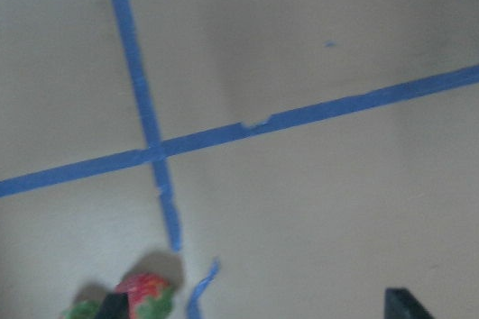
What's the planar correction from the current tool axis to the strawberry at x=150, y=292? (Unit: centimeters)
5 cm to the left, then 3 cm down
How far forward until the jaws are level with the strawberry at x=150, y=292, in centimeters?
7 cm
